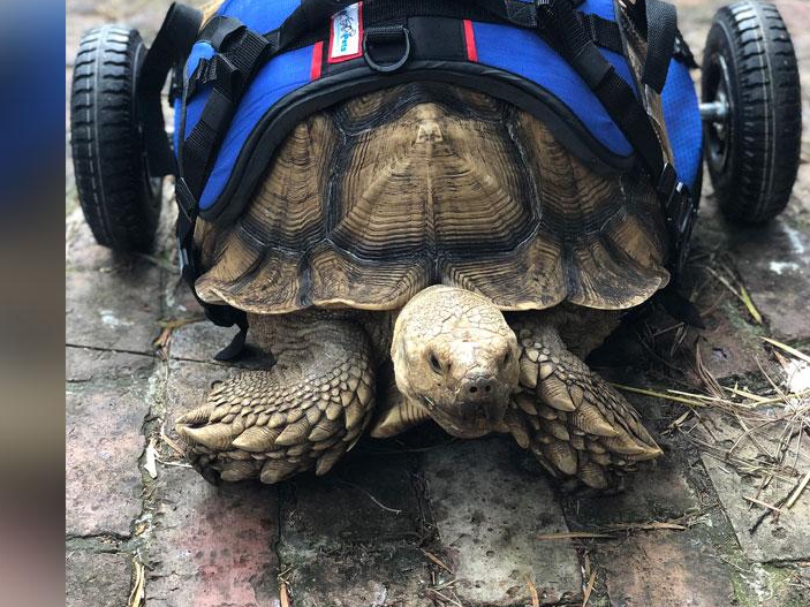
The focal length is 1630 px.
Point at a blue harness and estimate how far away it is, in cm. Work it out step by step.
Pixel: (422, 35)
Opposite edges: (136, 86), (689, 53)
Size in pixels = √((689 − 136)² + (86 − 53)²) = 554 px
Physical size ≈ 48.2 cm
Distance = focal length × physical size ÷ size in pixels = 1630 × 48.2 ÷ 554 = 141.8 cm
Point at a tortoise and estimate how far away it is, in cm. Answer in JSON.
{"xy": [422, 258], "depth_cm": 136.2}
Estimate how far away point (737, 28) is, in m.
1.643
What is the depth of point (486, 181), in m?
1.363
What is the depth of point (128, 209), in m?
1.617
